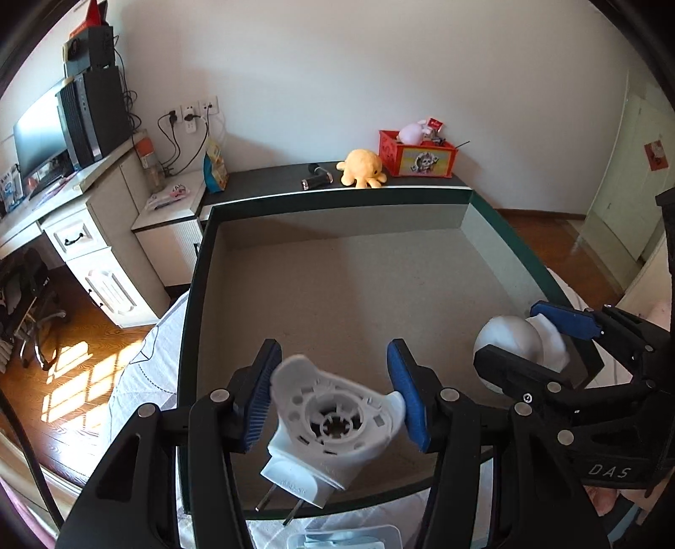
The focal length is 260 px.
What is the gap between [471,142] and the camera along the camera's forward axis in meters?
1.19

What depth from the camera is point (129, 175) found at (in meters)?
0.73

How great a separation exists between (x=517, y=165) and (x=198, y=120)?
75.44 inches

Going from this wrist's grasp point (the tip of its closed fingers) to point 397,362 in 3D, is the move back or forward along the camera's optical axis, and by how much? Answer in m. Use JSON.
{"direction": "back", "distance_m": 0.030}

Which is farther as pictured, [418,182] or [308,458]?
[418,182]

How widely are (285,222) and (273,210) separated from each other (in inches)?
0.70

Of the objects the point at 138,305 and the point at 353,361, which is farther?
the point at 138,305

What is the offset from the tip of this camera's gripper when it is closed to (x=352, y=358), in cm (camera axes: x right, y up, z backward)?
(1.5, -2.2, -4.7)

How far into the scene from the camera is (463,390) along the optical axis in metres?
0.16

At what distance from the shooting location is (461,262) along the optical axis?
0.25 m

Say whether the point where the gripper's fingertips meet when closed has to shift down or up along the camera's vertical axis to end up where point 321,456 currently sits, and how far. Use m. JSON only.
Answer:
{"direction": "down", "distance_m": 0.024}

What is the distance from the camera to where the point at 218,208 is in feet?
0.70

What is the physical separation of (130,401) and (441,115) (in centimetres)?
148.9

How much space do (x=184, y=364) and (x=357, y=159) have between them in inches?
38.04

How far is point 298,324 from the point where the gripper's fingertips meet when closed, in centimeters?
7.0

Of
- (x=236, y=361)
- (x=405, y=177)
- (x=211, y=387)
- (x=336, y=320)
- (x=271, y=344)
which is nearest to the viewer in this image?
(x=271, y=344)

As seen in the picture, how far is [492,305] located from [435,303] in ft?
0.20

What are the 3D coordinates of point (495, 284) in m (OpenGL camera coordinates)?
(0.166, -0.007, -0.229)

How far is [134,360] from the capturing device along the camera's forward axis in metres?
0.17

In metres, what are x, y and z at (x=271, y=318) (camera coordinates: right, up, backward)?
(-0.047, -0.031, -0.198)

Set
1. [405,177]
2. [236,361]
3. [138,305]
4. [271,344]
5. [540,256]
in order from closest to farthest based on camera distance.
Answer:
[271,344] → [236,361] → [138,305] → [405,177] → [540,256]

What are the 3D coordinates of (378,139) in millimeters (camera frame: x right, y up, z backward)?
(226, 674, -1126)

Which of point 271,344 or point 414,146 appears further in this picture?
point 414,146

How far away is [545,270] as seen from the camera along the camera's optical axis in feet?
0.56

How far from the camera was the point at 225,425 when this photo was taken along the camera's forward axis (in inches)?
2.63

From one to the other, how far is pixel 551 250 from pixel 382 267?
2.02m

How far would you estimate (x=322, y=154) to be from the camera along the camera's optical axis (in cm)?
114.0
